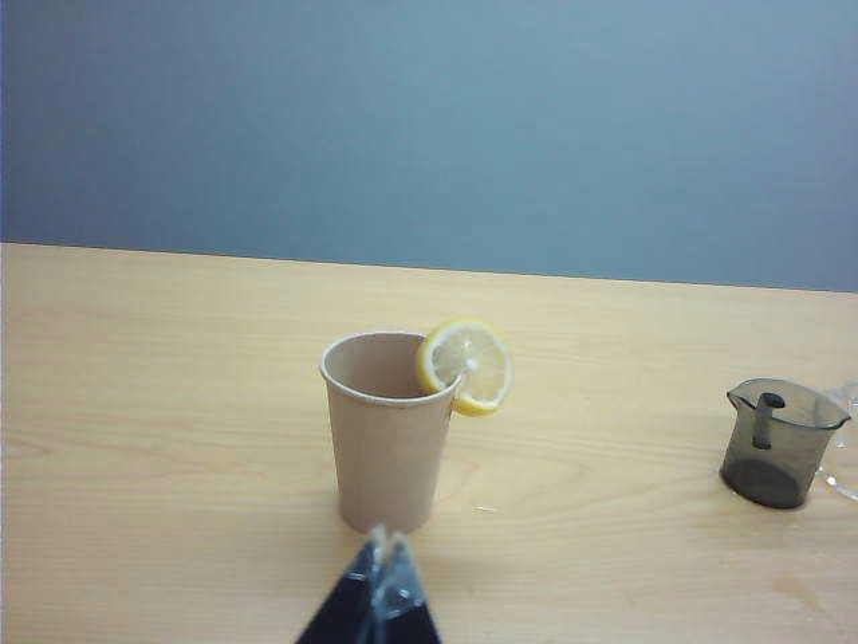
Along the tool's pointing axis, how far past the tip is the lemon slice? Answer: 19.9 cm
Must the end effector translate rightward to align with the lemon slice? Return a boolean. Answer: True
